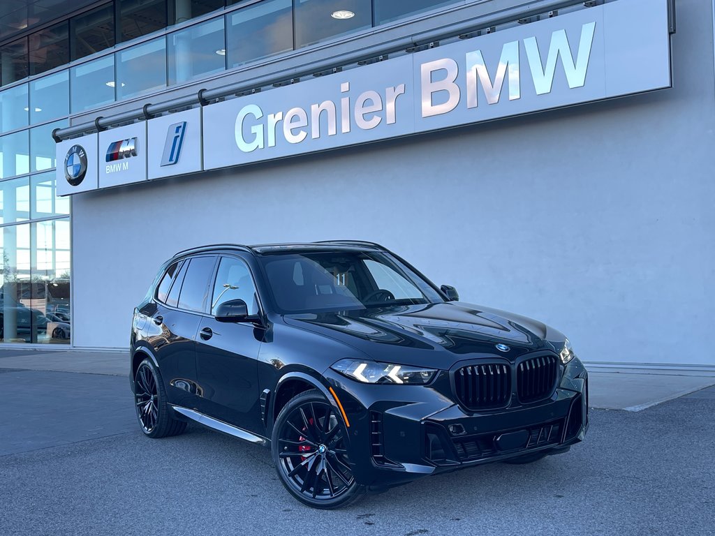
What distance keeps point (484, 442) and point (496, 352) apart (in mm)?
531

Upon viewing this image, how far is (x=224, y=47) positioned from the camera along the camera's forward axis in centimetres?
1648

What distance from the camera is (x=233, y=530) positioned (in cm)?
450

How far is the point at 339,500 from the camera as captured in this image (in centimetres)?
468

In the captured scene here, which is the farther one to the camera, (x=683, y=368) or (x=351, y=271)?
(x=683, y=368)

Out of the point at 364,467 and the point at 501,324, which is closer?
the point at 364,467

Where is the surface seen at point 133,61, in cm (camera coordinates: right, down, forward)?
(-543, -502, 1858)

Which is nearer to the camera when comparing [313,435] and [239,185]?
[313,435]

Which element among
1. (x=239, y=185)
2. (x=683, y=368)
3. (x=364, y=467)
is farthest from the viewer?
(x=239, y=185)

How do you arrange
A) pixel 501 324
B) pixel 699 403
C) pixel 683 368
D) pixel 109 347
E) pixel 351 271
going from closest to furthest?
pixel 501 324
pixel 351 271
pixel 699 403
pixel 683 368
pixel 109 347

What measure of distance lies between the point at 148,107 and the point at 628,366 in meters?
11.6

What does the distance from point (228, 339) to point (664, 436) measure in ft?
12.1

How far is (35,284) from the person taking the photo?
68.2 ft

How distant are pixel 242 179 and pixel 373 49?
405 centimetres

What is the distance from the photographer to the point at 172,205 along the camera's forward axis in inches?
666

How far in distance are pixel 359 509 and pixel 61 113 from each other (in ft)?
59.7

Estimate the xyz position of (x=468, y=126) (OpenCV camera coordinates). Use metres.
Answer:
(1.72, -2.20, 11.89)

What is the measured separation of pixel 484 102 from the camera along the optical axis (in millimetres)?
11219

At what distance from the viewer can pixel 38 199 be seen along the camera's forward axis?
67.7 feet

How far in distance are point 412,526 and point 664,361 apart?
679 centimetres

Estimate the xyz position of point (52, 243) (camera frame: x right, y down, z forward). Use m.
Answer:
(-8.07, -0.64, 20.23)

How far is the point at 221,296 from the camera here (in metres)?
6.25

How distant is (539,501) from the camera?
477 centimetres
